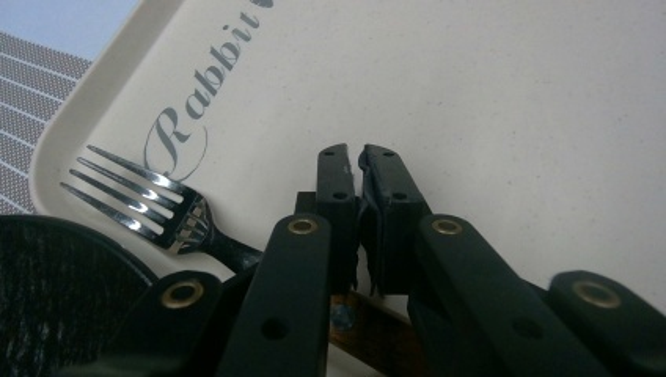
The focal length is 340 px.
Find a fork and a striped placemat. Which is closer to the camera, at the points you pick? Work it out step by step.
Fork: at (190, 234), depth ≈ 11.9 cm
Striped placemat: at (43, 71), depth ≈ 17.9 cm
Depths: 11.9 < 17.9
Answer: fork
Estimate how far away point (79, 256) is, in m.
0.105
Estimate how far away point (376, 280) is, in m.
0.086
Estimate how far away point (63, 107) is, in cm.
14.2
